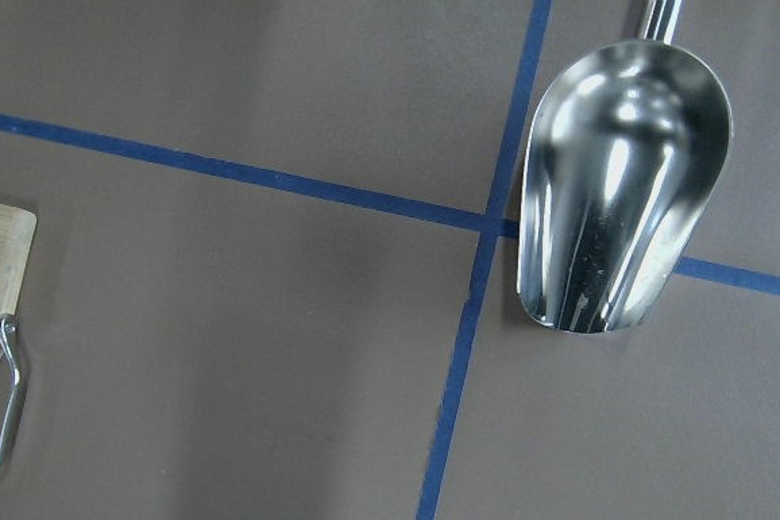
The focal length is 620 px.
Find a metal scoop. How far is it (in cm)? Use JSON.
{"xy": [632, 128], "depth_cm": 31.7}
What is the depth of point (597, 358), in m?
0.347
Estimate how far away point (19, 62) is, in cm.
37.4
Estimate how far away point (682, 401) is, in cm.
34.4
